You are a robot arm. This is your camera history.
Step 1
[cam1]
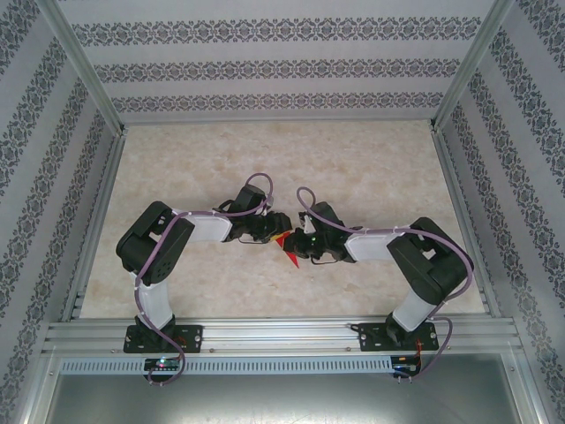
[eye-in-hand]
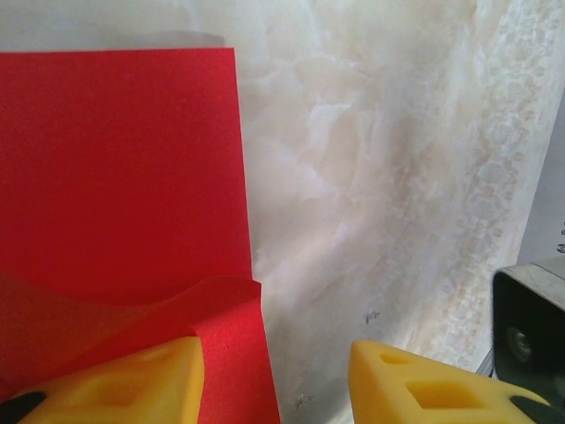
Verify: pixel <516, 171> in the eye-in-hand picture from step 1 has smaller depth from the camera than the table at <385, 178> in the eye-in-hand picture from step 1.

nope

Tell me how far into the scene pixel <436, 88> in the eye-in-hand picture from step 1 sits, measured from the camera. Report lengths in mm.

173 mm

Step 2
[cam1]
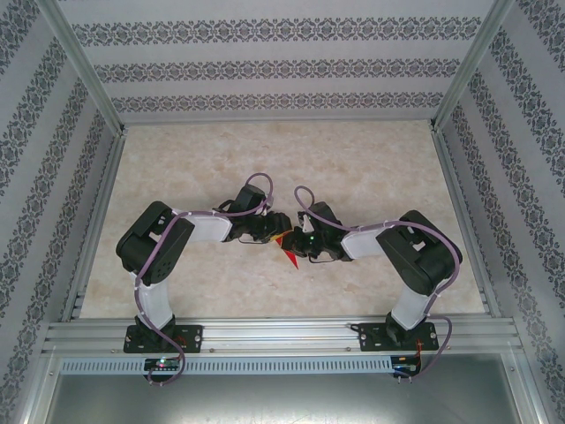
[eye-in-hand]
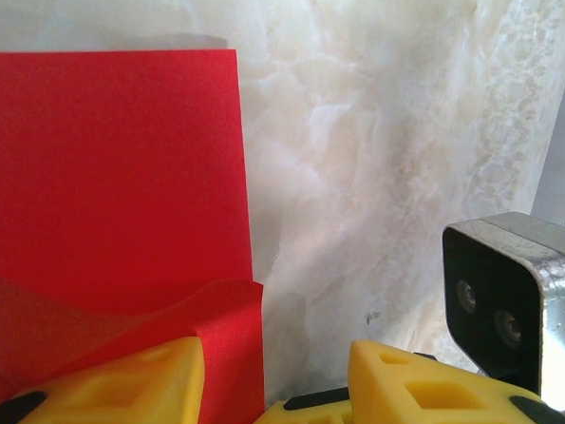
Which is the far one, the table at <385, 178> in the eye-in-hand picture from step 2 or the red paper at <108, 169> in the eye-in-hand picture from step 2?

the table

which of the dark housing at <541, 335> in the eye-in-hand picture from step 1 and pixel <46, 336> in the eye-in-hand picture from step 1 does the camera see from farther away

the dark housing at <541, 335> in the eye-in-hand picture from step 1

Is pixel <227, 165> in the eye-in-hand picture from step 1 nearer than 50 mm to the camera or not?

nope

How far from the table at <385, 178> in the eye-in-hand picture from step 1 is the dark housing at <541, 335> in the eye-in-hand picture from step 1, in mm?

78 mm

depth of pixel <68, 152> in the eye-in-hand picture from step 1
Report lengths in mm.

61 mm

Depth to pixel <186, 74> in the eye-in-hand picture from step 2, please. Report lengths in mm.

74 mm

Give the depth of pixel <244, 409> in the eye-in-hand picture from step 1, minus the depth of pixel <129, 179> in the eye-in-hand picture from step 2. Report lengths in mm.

40 mm

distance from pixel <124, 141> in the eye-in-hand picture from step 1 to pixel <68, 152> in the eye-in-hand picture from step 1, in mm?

10 mm

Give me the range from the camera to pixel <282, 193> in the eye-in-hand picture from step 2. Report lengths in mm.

107 mm

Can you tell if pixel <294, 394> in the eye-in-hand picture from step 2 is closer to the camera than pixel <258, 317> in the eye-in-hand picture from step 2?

nope

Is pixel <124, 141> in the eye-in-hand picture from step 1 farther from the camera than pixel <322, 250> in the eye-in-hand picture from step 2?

nope

